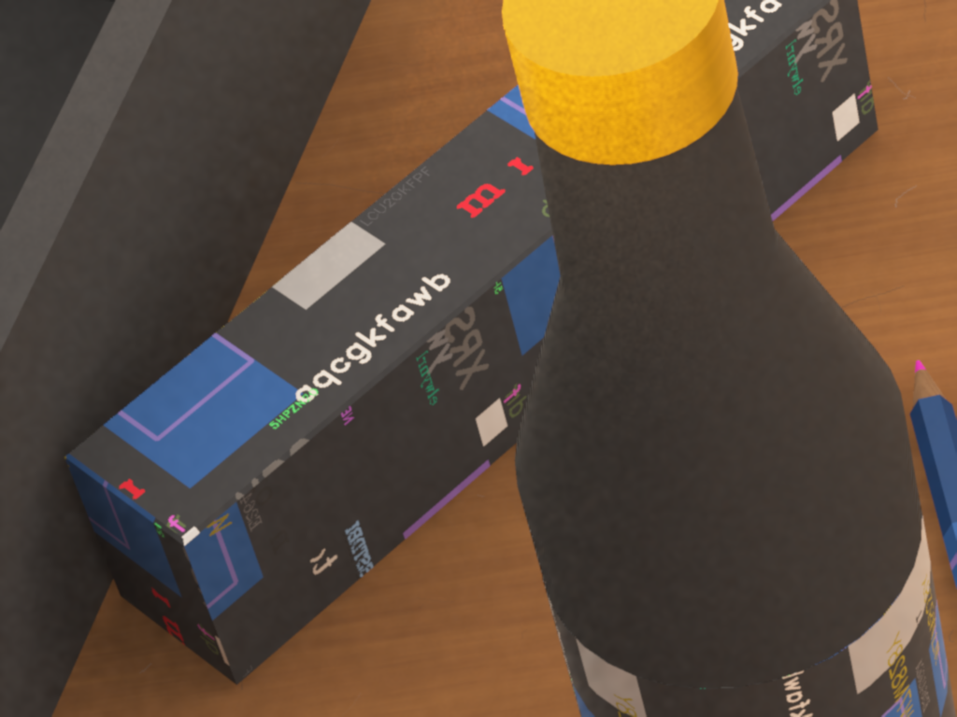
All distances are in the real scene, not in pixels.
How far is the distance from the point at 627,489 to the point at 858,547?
0.037 metres

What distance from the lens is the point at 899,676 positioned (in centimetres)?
63.7

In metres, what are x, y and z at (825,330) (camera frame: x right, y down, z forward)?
(0.051, -0.004, 0.601)

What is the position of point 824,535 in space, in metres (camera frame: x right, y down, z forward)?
(0.051, 0.026, 0.604)

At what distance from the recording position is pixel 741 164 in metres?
0.572

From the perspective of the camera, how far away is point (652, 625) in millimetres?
613

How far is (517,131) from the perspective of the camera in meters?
0.811

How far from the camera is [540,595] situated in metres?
0.789

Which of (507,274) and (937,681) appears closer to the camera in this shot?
(937,681)

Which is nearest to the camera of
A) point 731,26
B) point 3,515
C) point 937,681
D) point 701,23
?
point 701,23

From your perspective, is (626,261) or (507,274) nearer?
(626,261)

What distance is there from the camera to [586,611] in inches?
24.47

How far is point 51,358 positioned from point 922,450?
0.549ft

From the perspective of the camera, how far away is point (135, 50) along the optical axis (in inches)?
31.55

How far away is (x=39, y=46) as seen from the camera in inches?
36.09

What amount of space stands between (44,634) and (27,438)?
41 millimetres

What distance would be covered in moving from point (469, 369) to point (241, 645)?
0.227ft
